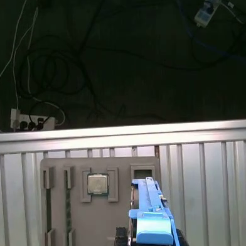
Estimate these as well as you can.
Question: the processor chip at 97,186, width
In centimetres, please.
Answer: 3.4

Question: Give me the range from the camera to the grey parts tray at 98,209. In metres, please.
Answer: 0.436

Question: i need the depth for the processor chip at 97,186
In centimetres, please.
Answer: 42.5

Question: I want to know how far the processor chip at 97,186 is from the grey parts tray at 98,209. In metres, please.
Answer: 0.044

